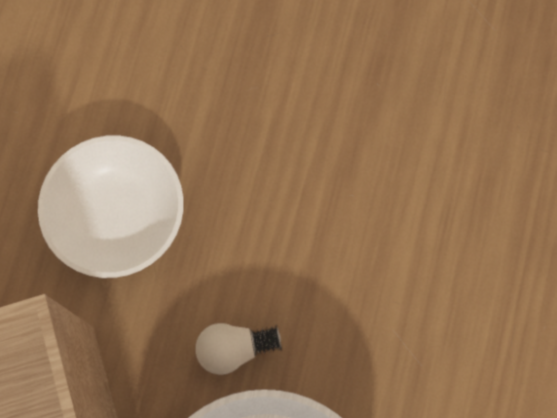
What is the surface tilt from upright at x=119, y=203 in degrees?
90 degrees
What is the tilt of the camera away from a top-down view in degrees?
13 degrees
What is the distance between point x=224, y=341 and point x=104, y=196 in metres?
0.12 meters
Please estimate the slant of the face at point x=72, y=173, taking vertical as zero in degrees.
37 degrees
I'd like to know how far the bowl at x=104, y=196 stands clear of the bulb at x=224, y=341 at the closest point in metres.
0.05 meters
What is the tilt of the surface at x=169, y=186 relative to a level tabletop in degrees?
60 degrees
